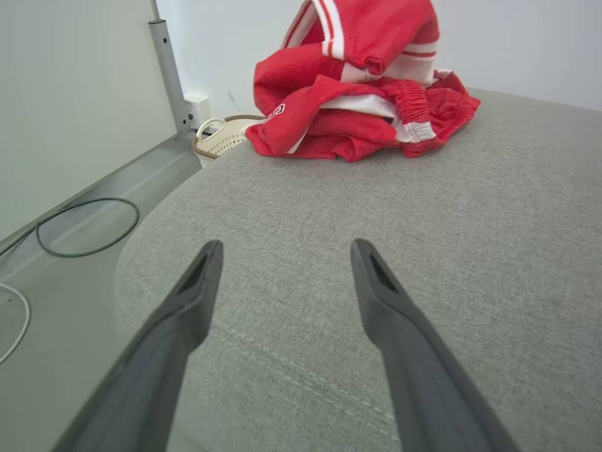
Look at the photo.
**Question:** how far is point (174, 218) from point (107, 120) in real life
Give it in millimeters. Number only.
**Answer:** 534

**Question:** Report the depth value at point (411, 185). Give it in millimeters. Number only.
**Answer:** 255

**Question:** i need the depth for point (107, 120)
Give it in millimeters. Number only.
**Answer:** 647

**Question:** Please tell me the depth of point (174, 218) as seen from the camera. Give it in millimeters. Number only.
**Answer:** 264

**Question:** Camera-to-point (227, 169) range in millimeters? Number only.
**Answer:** 301

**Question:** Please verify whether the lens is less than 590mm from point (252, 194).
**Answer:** Yes.

